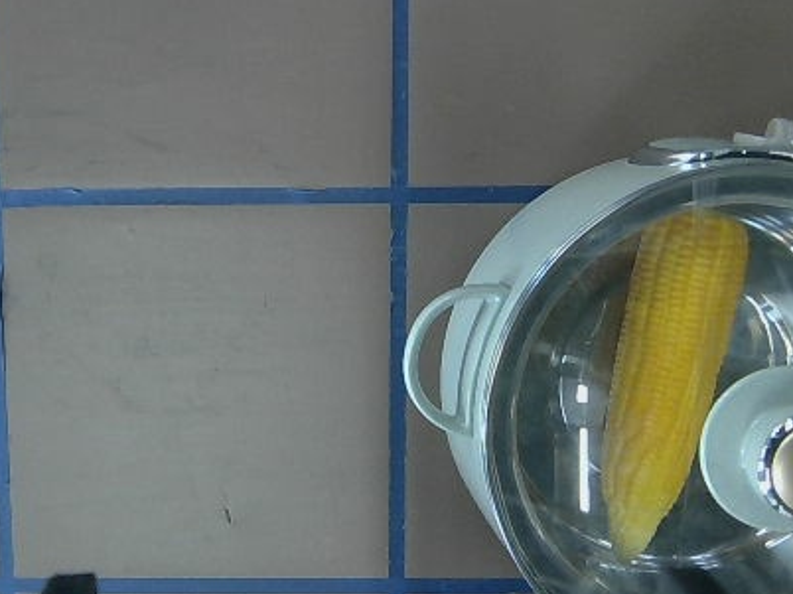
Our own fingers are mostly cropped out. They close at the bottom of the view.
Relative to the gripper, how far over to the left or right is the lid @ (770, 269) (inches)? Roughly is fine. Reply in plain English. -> Measured left/right from the fingertips, the lid @ (770, 269) sits 9 inches right.
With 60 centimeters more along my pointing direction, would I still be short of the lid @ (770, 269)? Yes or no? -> No.
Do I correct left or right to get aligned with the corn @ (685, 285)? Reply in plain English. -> Relative to my fingers, the corn @ (685, 285) is on my right.
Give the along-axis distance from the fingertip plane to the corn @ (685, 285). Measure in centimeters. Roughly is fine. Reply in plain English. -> To be level with the corn @ (685, 285), the gripper must still advance 29 centimeters.
